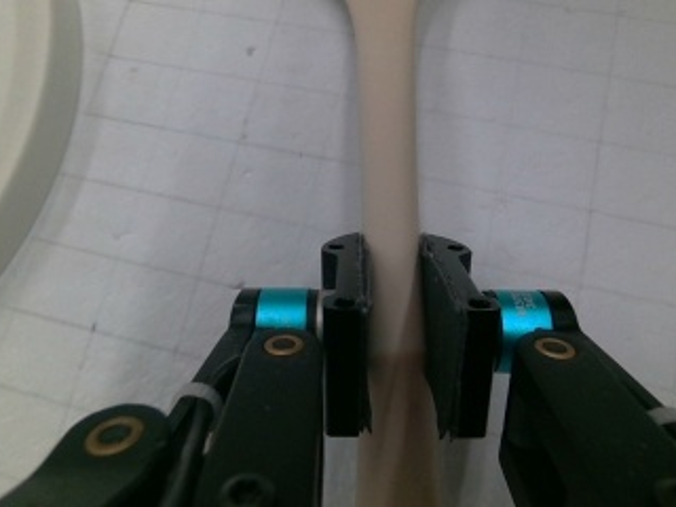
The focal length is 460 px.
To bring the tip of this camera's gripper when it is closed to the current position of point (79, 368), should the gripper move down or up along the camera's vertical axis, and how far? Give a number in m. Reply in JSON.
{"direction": "down", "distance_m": 0.023}

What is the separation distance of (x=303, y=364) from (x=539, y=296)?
0.041 meters

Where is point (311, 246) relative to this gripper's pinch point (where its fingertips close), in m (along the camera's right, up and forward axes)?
(-0.019, 0.009, 0.008)

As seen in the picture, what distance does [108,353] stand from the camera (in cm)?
12.1

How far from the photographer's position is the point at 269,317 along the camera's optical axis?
76 mm

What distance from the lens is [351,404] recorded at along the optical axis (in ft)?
0.242

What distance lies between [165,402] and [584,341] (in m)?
0.097

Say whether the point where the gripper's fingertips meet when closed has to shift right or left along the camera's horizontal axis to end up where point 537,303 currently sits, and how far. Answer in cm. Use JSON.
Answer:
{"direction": "right", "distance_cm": 2.0}

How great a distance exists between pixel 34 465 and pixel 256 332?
0.088m

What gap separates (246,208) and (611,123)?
101 millimetres

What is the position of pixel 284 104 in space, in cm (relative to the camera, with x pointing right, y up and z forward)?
(-1.5, 4.2, 13.1)

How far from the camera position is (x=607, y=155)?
0.119 meters

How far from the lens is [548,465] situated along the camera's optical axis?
0.203ft

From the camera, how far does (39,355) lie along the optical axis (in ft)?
0.401

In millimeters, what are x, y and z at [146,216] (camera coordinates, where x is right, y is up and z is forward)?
(-53, 10, 128)

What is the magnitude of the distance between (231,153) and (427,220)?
0.189 feet

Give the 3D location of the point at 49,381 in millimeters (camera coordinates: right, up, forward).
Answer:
(-75, -33, 121)

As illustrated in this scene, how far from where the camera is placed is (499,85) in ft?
0.412

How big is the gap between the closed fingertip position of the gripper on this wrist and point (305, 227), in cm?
2.7

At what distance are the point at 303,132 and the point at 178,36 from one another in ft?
0.166

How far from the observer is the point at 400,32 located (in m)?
0.109

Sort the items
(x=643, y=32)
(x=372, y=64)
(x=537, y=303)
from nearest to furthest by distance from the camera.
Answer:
(x=537, y=303) → (x=372, y=64) → (x=643, y=32)

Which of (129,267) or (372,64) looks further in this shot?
(129,267)

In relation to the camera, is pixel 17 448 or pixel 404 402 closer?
pixel 404 402

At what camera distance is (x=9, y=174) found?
0.122 meters

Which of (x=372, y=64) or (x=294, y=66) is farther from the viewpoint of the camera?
(x=294, y=66)

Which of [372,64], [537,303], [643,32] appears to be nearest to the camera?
[537,303]
